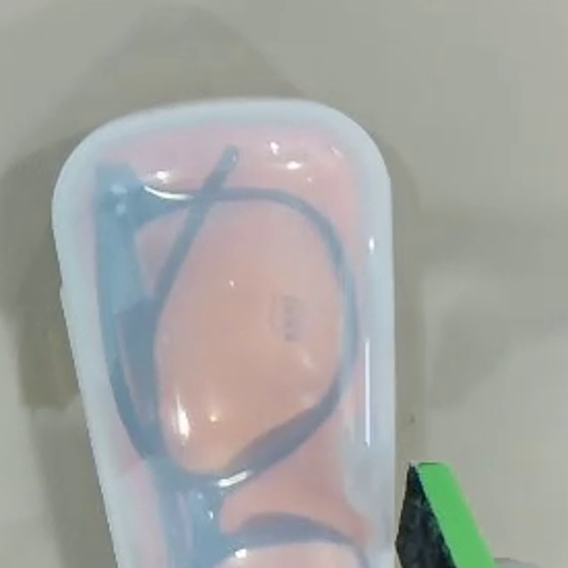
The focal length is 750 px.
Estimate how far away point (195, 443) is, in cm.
16.1
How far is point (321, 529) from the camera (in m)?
0.170
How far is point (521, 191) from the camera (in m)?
0.158
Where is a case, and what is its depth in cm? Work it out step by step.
Location: (228, 403)
Edge pixels: (90, 428), (393, 418)
Size in pixels = √((393 − 90)² + (428 − 418)²) = 303 px
Actual size ≈ 6.8 cm
Depth = focal length × actual size / size in pixels = 750 × 6.8 / 303 = 16.8 cm
